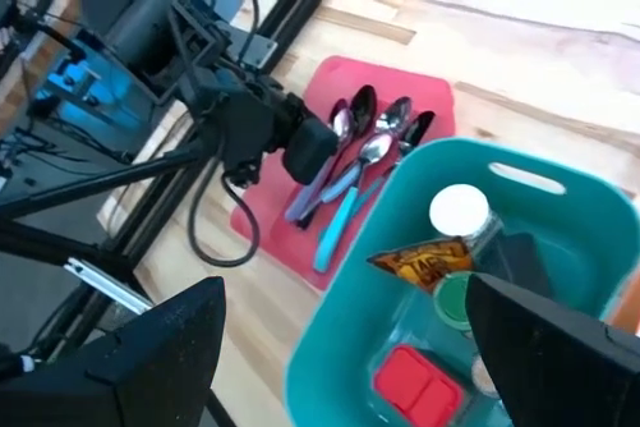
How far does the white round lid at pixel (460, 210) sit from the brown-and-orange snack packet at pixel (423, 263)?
5.9 cm
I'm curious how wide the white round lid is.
4.7 cm
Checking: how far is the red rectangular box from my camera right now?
33.3 cm
